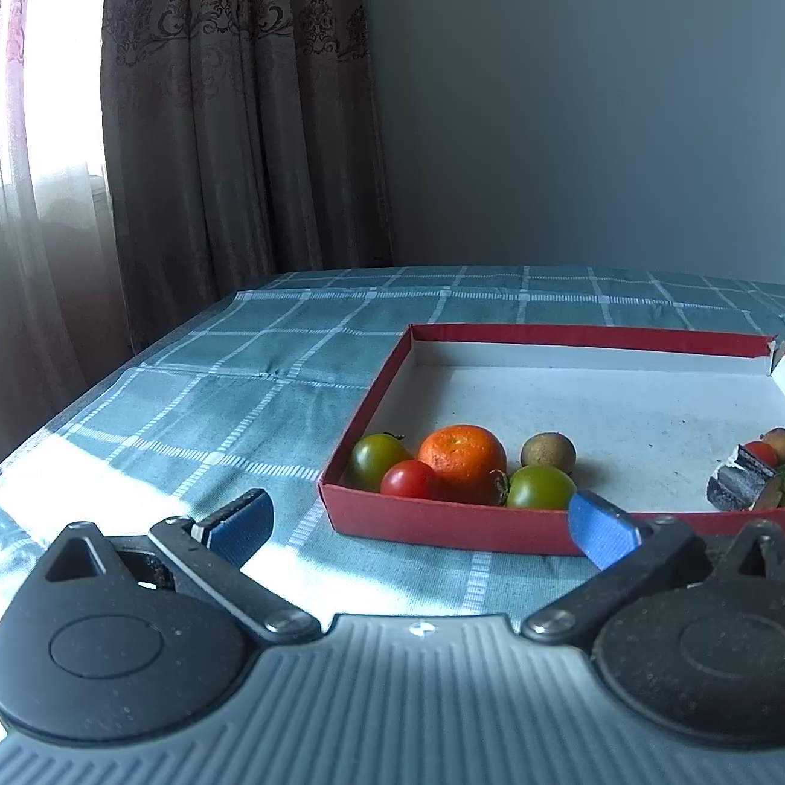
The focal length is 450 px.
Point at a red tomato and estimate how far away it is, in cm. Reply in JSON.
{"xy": [407, 479], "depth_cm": 19.6}
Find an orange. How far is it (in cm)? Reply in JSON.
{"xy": [462, 453], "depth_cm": 20.9}
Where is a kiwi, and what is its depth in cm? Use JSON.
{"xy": [548, 451], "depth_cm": 21.6}
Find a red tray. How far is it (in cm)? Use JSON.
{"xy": [615, 339], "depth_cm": 32.3}
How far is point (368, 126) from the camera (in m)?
1.15
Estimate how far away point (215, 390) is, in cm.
34.9
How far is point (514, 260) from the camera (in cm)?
120.1
